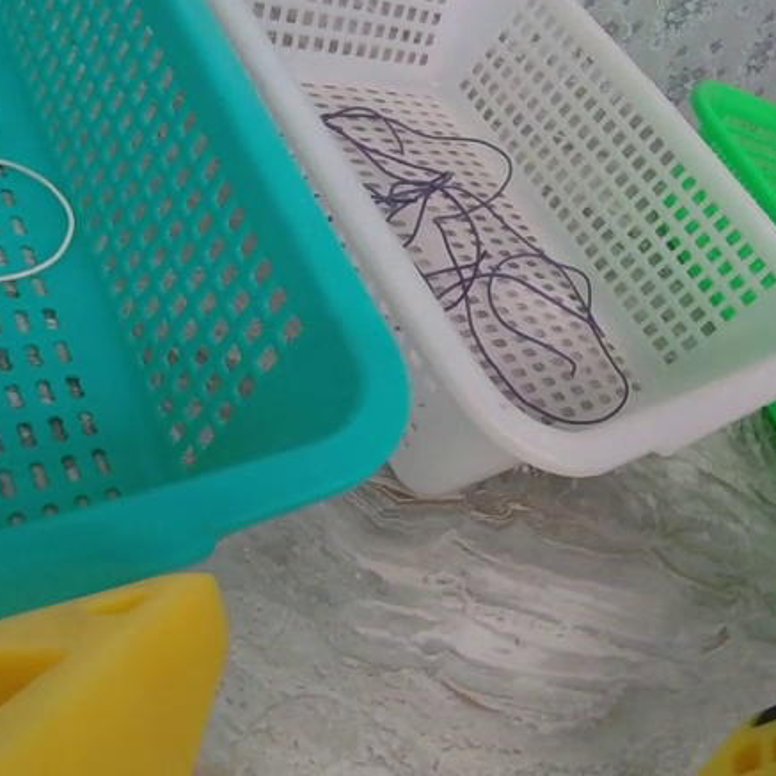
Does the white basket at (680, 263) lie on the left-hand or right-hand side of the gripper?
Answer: Right.
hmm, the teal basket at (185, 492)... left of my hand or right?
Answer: Left.
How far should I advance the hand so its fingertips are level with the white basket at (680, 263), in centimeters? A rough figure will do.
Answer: 32 centimeters.
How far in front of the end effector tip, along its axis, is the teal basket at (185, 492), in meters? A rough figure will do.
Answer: 0.04 meters.
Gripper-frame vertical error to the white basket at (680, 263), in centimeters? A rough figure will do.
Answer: Down 6 centimeters.
